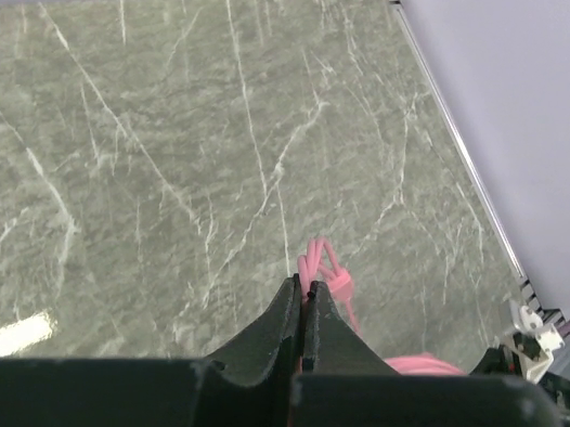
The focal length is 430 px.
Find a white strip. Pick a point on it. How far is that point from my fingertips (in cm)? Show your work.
Where the fingertips would meet: at (310, 289), depth ≈ 14.9 cm
White strip: at (14, 338), depth ≈ 40.8 cm
Ahead = object depth − fingertip depth = 40.8 − 14.9 = 25.9 cm
Right of the fingertips ≈ -29.8 cm
Down from the fingertips ≈ 7.9 cm
Total distance = √(ahead² + right² + down²) = √(25.9² + (-29.8)² + 7.9²) = 40.3 cm
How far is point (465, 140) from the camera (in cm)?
82.0
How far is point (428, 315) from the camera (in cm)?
66.9
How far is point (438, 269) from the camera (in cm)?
70.2
